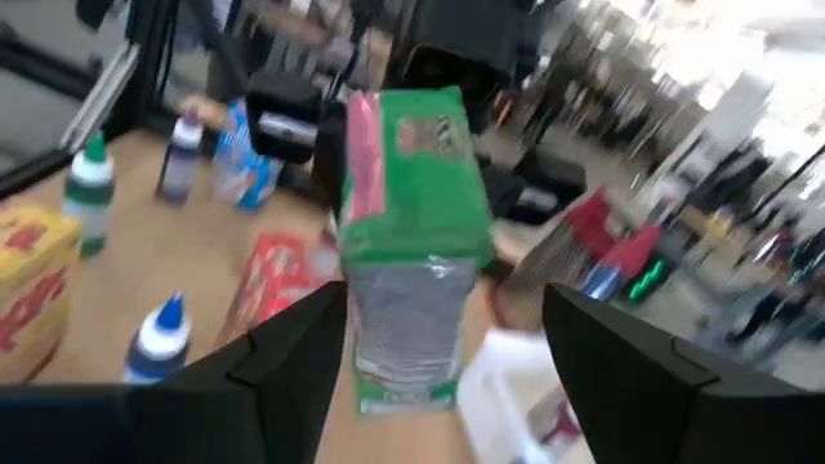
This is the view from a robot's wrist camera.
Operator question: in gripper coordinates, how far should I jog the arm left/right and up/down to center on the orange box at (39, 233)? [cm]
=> left by 22.3 cm / down by 3.0 cm
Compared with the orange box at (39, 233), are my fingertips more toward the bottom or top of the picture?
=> bottom
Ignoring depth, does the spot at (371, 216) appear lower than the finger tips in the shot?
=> no
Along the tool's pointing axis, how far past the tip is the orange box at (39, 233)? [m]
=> 0.124 m
